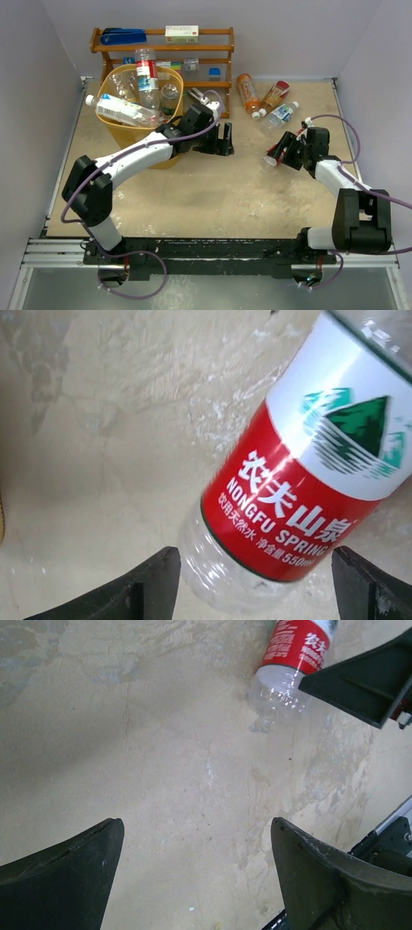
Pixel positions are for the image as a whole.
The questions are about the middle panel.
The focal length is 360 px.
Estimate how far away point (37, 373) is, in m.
0.293
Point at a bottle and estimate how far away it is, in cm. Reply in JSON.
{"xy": [307, 493], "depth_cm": 12.3}
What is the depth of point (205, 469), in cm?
22.3
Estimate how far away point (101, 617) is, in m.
0.077
